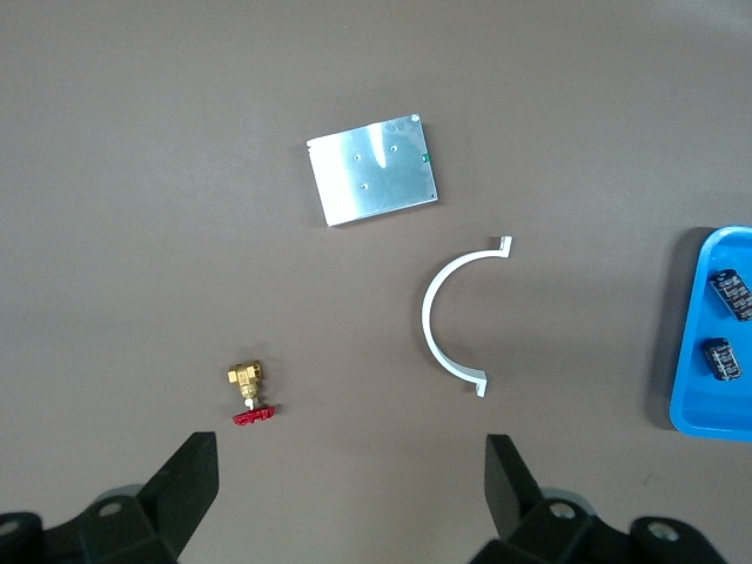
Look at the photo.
Move the end effector until it points at the silver plate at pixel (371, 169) — how far in each direction, sideways and vertical, in mm? Digits only. Use signs: + is right and down.
(+1, -163)

Is the white curved bracket to the gripper's left or to its right?
right

what's the forward distance to the silver plate from the fingertips along the gripper's pointing direction
Report lengths in mm. Digits only.
368

